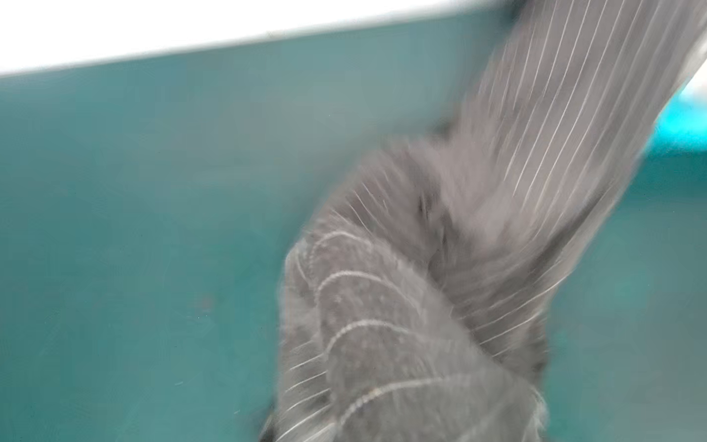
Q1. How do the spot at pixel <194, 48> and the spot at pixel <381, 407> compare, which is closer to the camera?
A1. The spot at pixel <381, 407>

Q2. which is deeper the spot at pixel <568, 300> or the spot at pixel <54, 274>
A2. The spot at pixel <54, 274>

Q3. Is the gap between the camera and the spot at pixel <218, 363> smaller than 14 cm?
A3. Nope

